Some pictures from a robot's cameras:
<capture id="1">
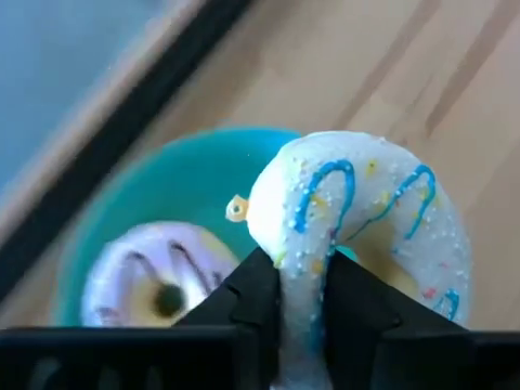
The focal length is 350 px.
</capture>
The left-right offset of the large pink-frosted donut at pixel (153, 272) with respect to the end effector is 7 cm to the left.
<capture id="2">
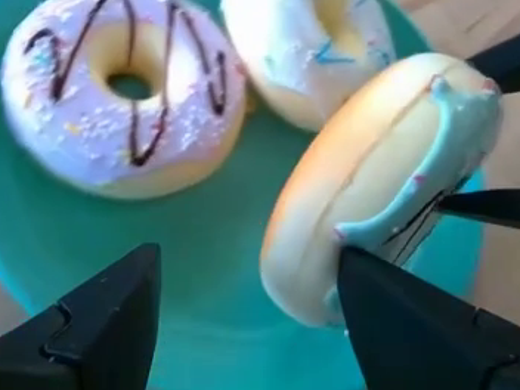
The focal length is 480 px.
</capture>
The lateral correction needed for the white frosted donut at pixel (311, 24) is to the right.
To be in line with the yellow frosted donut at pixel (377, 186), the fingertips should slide 2 cm to the right.
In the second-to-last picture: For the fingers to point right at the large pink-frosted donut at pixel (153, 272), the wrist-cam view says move down.
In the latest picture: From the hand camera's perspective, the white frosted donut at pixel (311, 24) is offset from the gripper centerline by 5 cm up.
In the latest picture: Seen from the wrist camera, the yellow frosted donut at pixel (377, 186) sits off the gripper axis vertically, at 2 cm up.
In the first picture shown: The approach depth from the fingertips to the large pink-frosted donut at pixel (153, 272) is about 5 cm.
